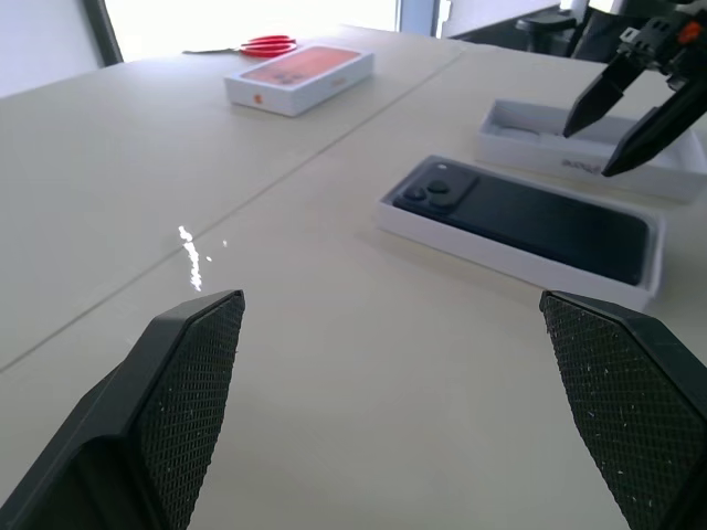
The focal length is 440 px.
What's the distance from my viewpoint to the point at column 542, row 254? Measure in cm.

about 26.0 cm

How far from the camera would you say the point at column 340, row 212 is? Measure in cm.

about 32.3 cm

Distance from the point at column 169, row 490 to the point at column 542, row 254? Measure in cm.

about 24.4 cm

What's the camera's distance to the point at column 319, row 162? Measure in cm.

about 38.1 cm

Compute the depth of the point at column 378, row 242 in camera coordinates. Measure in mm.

about 297 mm

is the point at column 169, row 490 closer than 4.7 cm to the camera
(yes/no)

no

